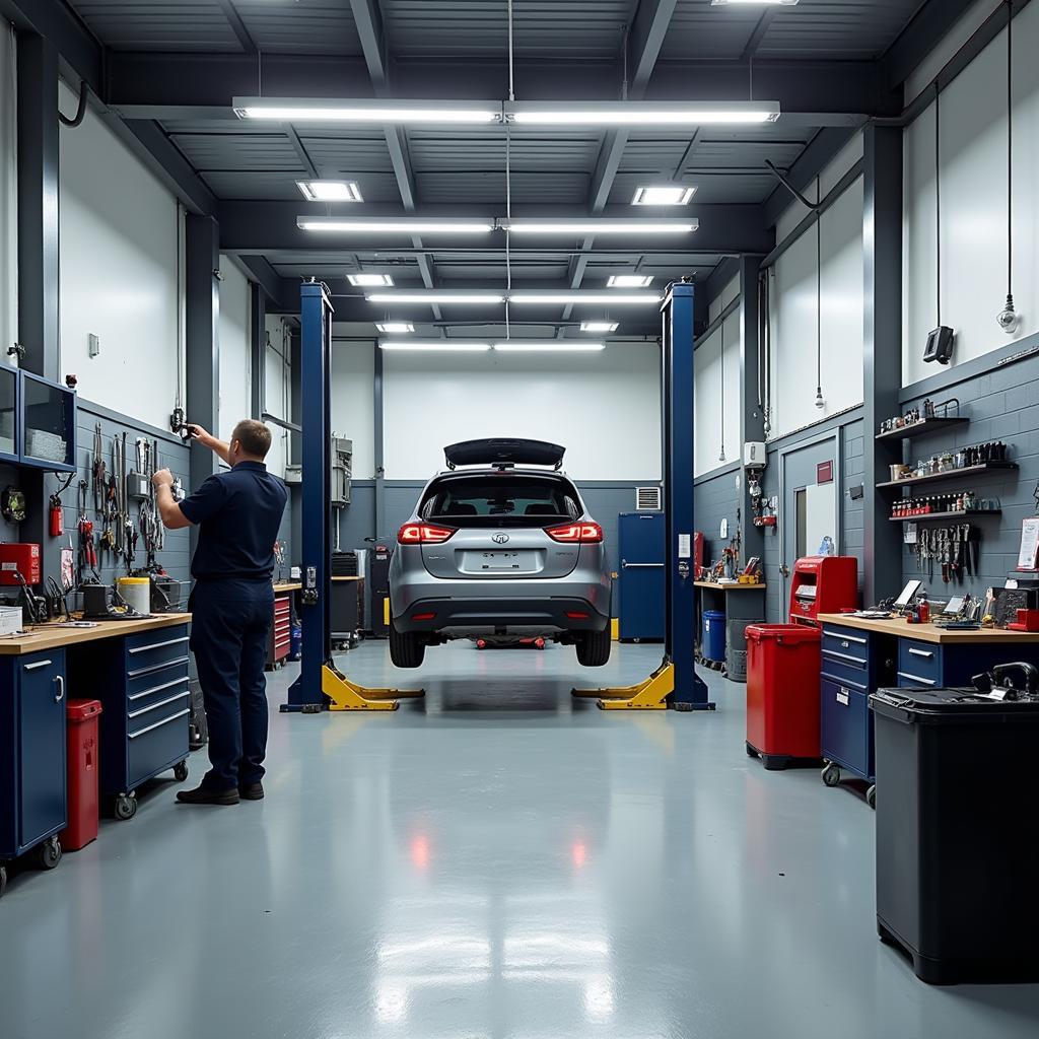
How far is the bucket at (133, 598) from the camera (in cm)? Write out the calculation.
Edges: (140, 576), (140, 615)
Actual span ≈ 19.2 cm
Apparent span = 615 − 576 = 39 px
Focal length ≈ 890 px
Distance from the camera = focal length × actual span ÷ apparent span = 890 × 19.2 ÷ 39 = 438.2 cm
